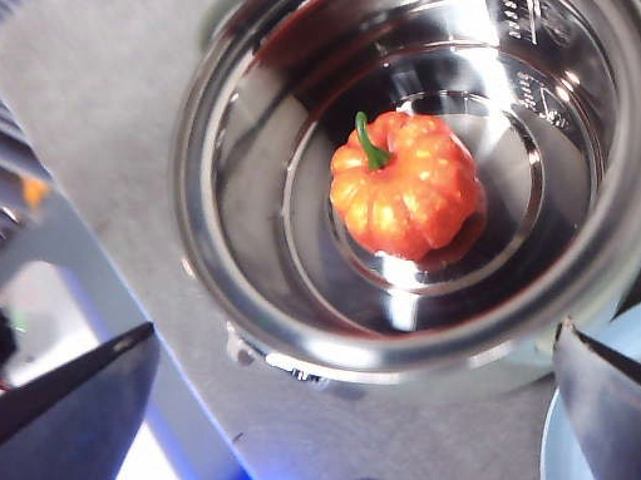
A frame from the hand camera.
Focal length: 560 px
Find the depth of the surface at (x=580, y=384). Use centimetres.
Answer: Looks like 9.9 cm.
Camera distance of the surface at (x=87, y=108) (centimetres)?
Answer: Looks like 54.5 cm.
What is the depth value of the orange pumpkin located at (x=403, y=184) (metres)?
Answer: Close to 0.279 m.
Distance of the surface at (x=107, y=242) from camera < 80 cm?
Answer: yes
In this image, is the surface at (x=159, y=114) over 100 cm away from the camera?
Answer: no
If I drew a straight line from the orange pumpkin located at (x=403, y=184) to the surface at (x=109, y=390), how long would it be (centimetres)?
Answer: About 20.5 cm, straight-line.
